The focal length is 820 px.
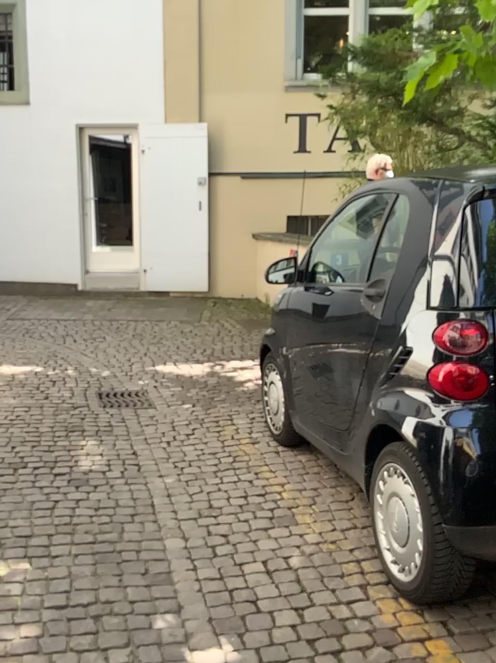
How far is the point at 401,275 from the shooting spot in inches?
125

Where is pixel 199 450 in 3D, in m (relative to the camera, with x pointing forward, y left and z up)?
(4.63, 0.28, -0.68)

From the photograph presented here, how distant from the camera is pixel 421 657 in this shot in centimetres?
260

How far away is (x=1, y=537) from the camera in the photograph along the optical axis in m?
3.42

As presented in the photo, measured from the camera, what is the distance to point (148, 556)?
3325 mm

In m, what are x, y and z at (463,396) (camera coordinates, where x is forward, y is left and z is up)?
(2.70, -0.70, -0.21)

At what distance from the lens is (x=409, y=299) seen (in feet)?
10.2

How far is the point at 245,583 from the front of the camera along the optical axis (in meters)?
3.11

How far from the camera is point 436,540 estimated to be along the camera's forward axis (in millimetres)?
2772

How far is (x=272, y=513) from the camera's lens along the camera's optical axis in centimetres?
379

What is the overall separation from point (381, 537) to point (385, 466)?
0.86 feet

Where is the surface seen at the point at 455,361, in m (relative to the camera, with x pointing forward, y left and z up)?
(2.76, -0.69, -0.10)

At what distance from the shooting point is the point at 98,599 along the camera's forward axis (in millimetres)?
2953
